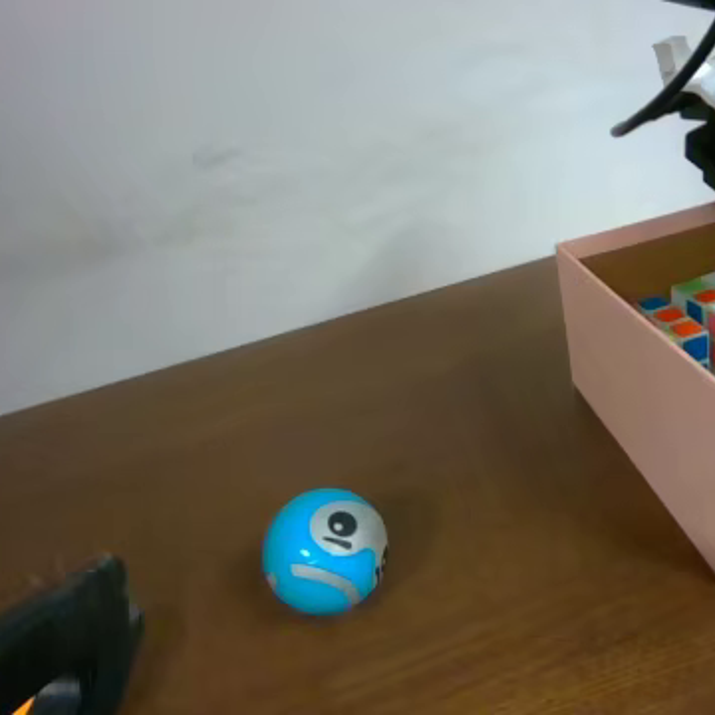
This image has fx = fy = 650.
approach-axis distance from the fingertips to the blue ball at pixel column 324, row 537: 151 millimetres
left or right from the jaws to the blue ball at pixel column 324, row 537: left
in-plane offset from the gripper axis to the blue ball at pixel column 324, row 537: left by 54 millimetres, down by 124 millimetres
